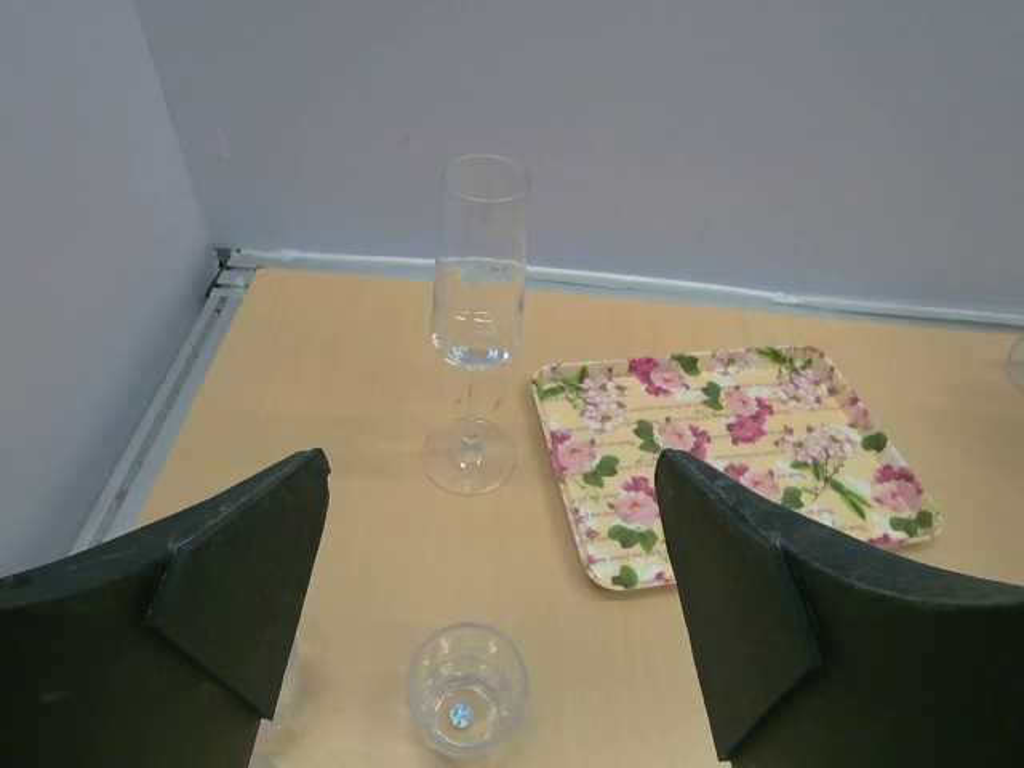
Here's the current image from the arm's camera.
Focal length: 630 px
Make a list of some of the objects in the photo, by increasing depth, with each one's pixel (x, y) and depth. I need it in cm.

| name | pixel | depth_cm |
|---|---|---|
| clear drinking glass | [480, 266] | 35.7 |
| clear drinking glass | [468, 685] | 38.3 |
| floral tray | [783, 423] | 55.3 |

